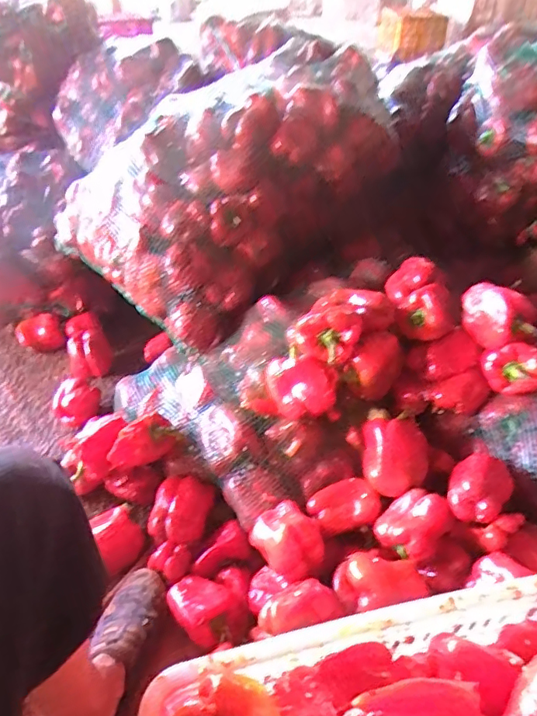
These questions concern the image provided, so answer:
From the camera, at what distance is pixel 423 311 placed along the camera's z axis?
842mm

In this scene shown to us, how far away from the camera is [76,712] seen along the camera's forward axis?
564mm

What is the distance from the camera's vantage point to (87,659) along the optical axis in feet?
1.808

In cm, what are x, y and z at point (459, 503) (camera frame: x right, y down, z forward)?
(25.7, 19.6, 70.1)

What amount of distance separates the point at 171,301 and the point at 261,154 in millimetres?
331

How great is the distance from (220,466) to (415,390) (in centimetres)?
33.6

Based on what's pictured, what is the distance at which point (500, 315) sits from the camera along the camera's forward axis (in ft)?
2.577

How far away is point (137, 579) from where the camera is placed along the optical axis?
75.7 cm

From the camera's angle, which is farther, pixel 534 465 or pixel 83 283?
pixel 83 283

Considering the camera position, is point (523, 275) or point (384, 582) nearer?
point (384, 582)

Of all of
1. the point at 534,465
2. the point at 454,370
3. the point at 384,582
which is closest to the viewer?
the point at 384,582

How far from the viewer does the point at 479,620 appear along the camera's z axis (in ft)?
1.701

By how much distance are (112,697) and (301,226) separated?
816mm

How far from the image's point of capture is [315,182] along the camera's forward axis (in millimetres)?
1025

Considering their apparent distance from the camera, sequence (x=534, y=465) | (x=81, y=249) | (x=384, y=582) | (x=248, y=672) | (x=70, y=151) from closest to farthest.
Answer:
1. (x=248, y=672)
2. (x=384, y=582)
3. (x=534, y=465)
4. (x=81, y=249)
5. (x=70, y=151)

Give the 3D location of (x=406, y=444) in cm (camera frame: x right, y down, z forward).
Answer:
(20.3, 12.8, 76.6)

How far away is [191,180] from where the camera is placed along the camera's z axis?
99.5 cm

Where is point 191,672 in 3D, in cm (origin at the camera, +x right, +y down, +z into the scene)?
(-6.6, 26.9, 44.4)

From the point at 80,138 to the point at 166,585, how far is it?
4.013 feet

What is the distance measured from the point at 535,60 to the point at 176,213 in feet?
2.862

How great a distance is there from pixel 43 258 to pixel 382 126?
78.8 centimetres

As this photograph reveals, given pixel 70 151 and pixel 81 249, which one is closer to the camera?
pixel 81 249

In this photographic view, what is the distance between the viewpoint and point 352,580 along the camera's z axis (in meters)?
0.653
